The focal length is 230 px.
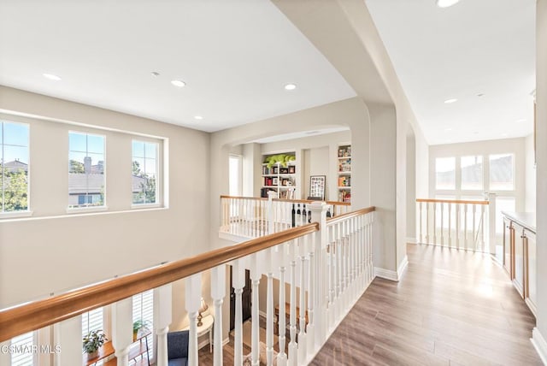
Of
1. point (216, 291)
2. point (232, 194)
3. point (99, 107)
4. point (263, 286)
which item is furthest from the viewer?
point (232, 194)

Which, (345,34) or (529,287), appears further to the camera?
(529,287)

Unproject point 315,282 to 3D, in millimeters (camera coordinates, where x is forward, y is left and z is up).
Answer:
(1774, -333, -783)

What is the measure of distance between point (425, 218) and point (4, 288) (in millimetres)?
6936

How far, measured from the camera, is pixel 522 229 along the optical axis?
7.54 feet

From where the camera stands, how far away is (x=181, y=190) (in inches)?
201

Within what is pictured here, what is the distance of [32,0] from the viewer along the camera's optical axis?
1646 mm

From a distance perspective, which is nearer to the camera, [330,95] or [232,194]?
[330,95]

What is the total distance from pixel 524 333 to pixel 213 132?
18.9 ft

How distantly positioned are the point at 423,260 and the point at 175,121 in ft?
17.2

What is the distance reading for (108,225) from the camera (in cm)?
395

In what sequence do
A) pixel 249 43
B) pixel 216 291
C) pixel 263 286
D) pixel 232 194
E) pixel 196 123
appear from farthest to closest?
pixel 232 194
pixel 263 286
pixel 196 123
pixel 249 43
pixel 216 291

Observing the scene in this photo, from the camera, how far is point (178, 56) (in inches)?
93.6

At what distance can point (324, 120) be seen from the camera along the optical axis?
3816mm

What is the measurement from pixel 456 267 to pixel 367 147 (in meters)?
2.19

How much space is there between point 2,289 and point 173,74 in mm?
3550

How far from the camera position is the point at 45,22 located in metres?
1.87

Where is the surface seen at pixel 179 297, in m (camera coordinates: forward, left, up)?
(4.55, 1.90, -2.30)

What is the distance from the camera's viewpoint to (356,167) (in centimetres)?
348

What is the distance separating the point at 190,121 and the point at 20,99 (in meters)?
2.39

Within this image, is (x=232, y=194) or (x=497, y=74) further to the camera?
(x=232, y=194)

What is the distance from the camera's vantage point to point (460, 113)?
4094 mm

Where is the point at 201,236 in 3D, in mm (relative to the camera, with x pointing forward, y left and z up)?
(5402, 1729, -1279)
